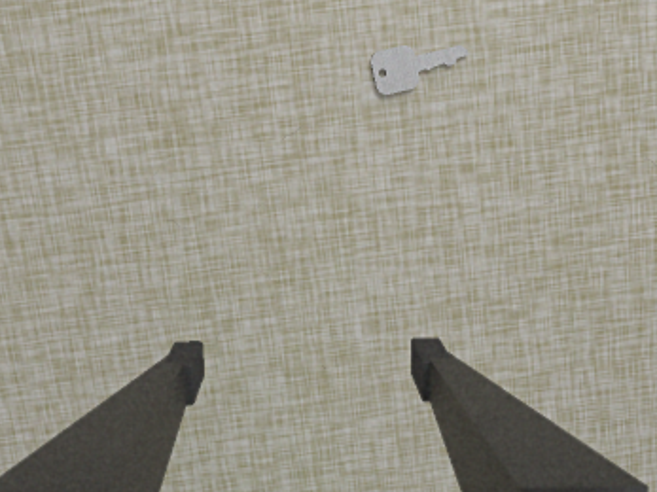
<question>which direction should the robot hand go, and how much, to face the key straight on
Roughly is fine.</question>
<answer>right: 5 centimetres / up: 9 centimetres</answer>
<question>The key — how far ahead of the fingertips along the approach axis? Roughly is fine.</question>
<answer>15 centimetres</answer>
<question>Would the jaws have to travel up or down in the wrist-cam image to be aimed directly at the surface at (521, 110)?</question>
<answer>up</answer>
